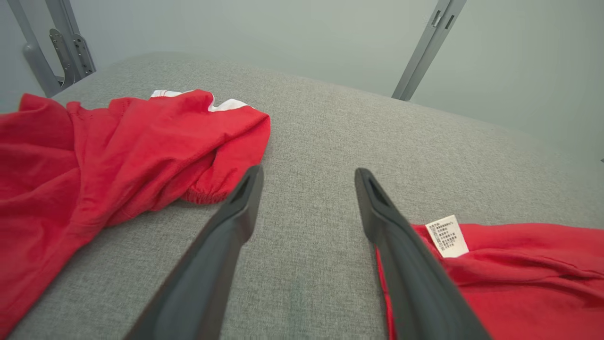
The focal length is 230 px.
the garment at (519, 279) distance from lens	179 mm
measured depth of the surface at (136, 181)	144 mm
direct distance the garment at (519, 279)–the surface at (332, 319)	162 mm
Euclidean distance the surface at (240, 84) to the surface at (136, 181)	225 mm
camera range to the surface at (71, 256)	142 mm
the surface at (71, 256) to the surface at (101, 44) straight line	722 mm
d(the surface at (461, 310), the surface at (409, 235))	24 mm
